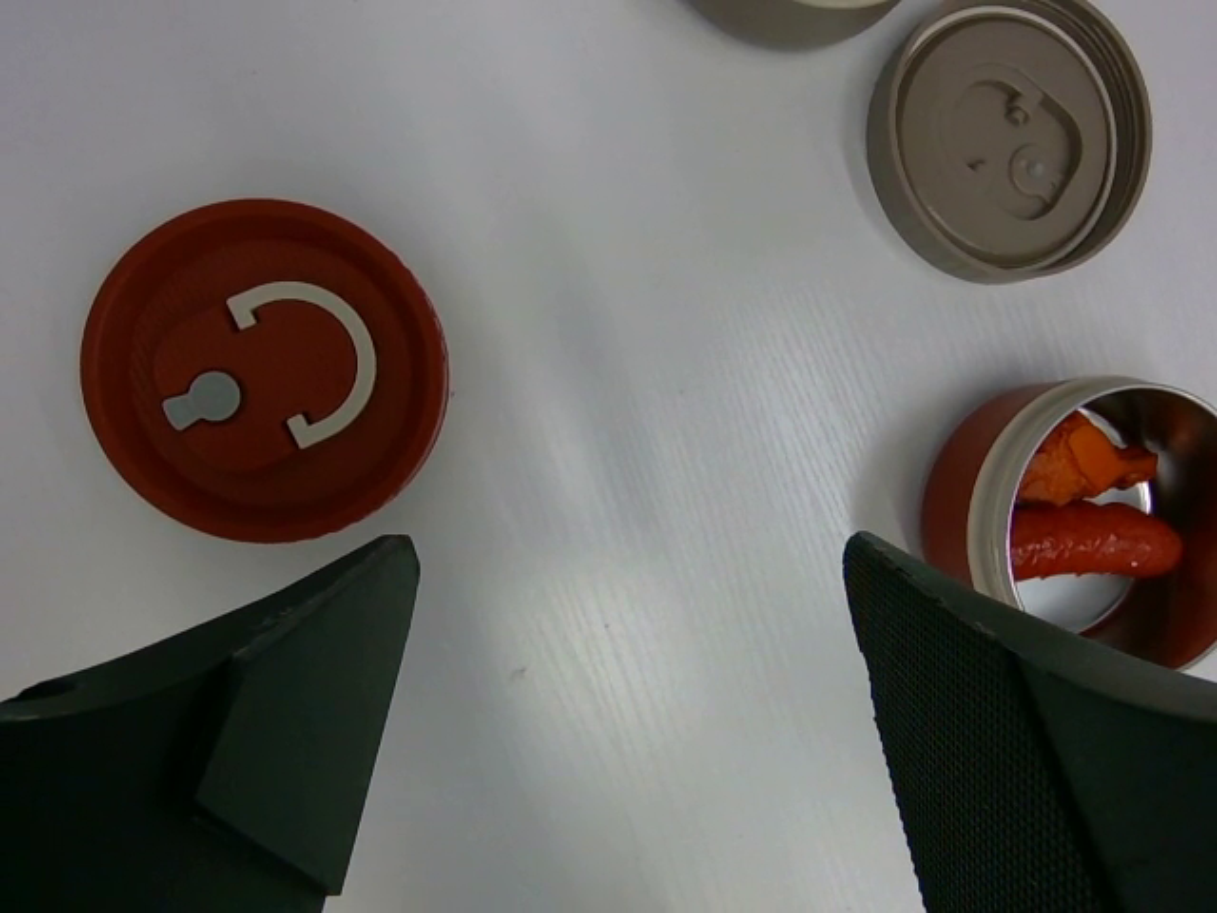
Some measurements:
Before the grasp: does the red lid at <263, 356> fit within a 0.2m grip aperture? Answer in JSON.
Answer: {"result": true}
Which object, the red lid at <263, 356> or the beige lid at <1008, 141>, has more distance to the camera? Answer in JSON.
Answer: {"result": "beige lid"}
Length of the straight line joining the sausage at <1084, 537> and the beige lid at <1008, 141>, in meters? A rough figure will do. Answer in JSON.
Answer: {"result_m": 0.16}
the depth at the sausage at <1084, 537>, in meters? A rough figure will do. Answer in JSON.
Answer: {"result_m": 0.28}
